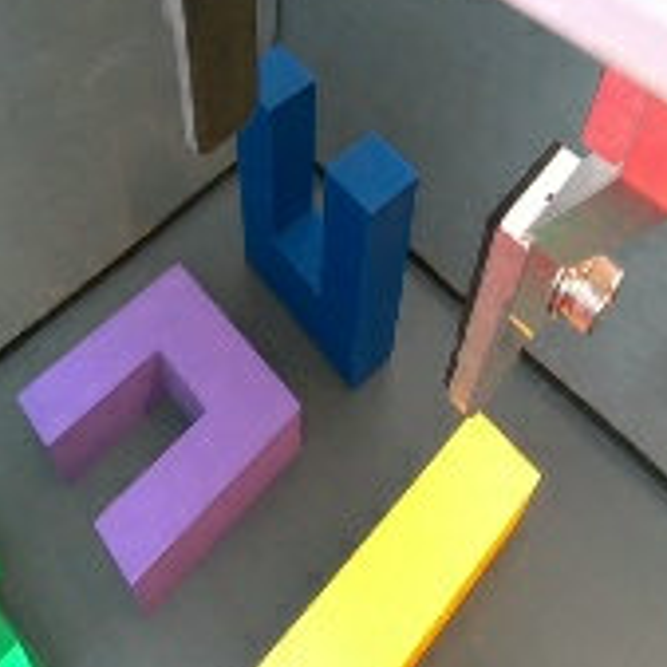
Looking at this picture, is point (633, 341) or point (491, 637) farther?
point (633, 341)

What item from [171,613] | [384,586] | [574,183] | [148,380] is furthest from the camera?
[148,380]

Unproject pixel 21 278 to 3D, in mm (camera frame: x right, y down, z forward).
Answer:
(-175, -23, 337)

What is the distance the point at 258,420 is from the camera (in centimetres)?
29.4

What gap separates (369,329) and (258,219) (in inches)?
3.23

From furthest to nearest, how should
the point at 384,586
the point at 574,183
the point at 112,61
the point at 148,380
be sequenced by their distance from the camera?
the point at 112,61 > the point at 148,380 > the point at 384,586 > the point at 574,183

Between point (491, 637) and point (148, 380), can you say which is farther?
point (148, 380)

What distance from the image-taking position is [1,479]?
0.303 m

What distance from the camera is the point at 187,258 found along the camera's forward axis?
38.1 cm

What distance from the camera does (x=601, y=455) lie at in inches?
13.03

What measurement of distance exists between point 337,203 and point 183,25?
0.489 feet

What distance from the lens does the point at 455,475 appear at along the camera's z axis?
278mm

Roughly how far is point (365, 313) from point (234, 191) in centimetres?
14.8

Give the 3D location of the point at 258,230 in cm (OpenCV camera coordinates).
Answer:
(-4.3, -4.4, 35.3)

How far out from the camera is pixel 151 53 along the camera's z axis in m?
0.379

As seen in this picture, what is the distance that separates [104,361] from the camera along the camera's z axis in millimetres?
306

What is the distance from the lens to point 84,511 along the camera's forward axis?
29.8 centimetres

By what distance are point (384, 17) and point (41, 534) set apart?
0.993 ft

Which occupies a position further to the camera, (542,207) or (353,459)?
(353,459)

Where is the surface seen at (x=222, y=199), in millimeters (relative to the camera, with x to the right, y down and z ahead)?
(-74, -67, 408)

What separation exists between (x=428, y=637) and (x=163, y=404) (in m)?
0.164

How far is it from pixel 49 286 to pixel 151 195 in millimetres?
75

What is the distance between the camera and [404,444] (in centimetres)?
32.8
